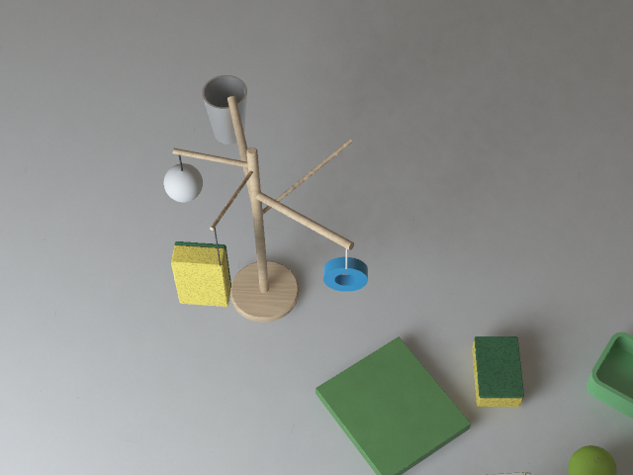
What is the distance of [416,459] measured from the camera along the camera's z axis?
163.5cm

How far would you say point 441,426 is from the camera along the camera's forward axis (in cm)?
166.5

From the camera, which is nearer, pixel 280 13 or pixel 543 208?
pixel 543 208

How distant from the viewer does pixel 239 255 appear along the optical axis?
1.869m

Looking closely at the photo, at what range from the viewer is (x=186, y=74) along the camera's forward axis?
2.106 metres

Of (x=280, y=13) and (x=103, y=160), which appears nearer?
(x=103, y=160)

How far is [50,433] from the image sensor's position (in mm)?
1685

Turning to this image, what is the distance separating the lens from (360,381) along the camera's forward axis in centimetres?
170.9

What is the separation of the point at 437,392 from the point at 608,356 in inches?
11.49

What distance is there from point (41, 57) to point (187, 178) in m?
0.733

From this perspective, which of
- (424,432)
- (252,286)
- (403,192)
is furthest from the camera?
(403,192)

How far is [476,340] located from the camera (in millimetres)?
1729

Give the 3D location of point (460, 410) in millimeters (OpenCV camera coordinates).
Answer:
(226, 271, 1703)

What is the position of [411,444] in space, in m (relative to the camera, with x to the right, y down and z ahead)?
(0.145, 0.315, 1.648)

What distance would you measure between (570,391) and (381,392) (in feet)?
0.991

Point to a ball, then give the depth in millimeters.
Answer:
[183, 182], 1553 millimeters

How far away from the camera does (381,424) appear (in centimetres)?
166.8

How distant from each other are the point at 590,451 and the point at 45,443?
0.829 m
